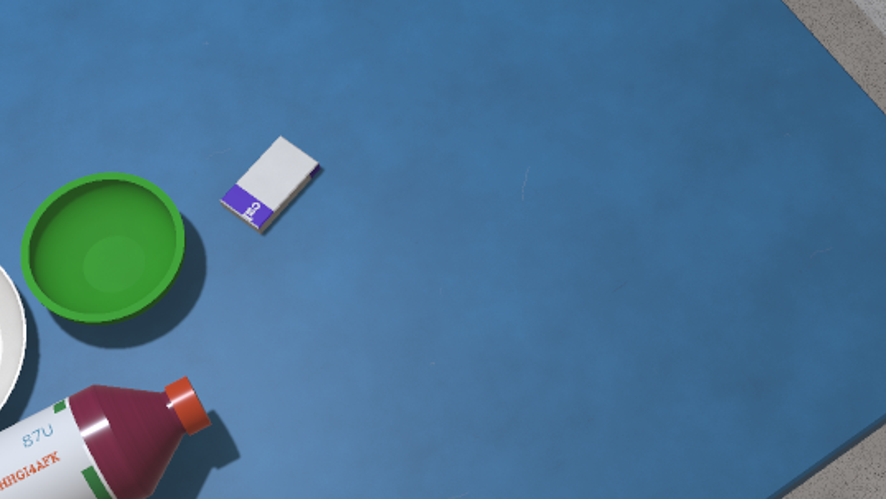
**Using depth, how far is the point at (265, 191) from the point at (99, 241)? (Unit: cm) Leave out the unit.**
10

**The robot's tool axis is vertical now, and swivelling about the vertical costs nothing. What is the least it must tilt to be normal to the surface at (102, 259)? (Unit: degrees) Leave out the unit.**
0

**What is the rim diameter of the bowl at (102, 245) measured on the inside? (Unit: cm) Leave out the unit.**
8

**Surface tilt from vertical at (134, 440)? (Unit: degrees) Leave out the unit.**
46

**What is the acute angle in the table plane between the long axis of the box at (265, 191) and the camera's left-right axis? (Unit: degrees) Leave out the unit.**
52

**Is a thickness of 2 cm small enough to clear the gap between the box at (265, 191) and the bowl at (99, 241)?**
yes

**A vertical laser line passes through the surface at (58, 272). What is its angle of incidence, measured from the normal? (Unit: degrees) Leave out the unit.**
35

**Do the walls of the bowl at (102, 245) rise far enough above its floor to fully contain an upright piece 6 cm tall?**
no

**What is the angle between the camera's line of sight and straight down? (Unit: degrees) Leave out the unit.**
24

